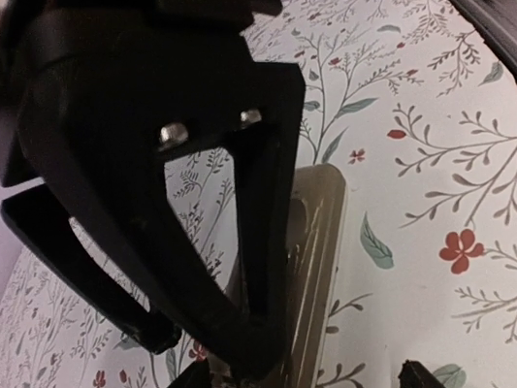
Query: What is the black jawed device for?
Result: gripping and picking up objects
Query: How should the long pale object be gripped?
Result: Close the jaws gently across its narrow width.
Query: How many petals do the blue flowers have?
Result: The printed flowers are red, not blue, and the clearest one shows about five petals.
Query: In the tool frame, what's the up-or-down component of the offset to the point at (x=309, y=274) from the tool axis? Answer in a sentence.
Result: I'd say 0.9 cm up.
